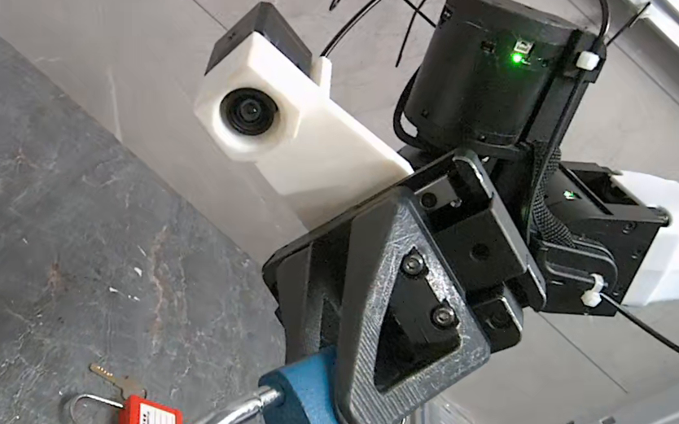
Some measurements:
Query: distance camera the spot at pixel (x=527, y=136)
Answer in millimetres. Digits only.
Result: 274
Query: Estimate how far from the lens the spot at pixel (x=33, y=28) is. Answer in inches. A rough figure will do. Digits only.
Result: 28
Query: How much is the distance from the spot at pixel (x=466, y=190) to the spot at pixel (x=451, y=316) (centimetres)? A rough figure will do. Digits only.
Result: 4
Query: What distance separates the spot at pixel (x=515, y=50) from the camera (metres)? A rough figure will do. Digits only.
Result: 0.25
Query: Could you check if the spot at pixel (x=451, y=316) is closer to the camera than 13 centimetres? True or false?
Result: false
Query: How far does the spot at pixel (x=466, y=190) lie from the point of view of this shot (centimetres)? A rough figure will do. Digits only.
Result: 21
